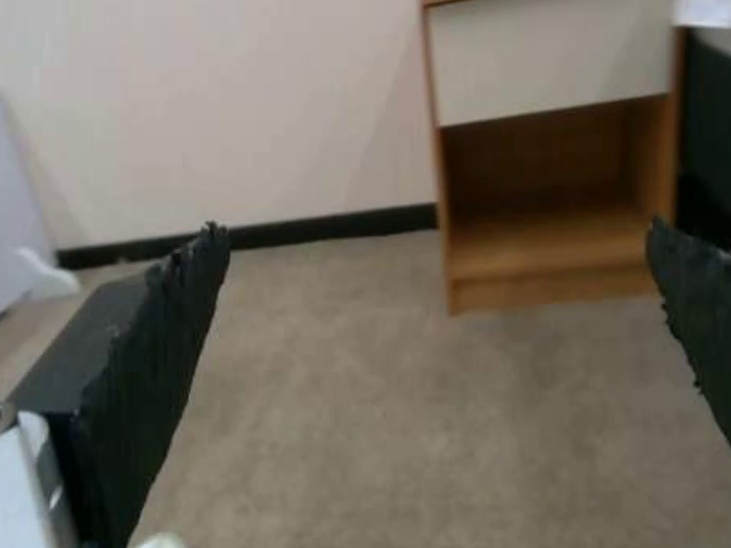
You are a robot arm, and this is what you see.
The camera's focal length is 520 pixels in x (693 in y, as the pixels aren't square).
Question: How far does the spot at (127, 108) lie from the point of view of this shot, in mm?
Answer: 1287 mm

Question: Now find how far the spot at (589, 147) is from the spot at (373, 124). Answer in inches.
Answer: 18.7 in

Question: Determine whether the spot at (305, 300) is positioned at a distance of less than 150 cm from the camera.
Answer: Yes

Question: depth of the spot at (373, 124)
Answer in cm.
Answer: 118.7 cm

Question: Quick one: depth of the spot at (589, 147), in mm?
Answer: 1057 mm

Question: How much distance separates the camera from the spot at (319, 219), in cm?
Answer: 130.7 cm

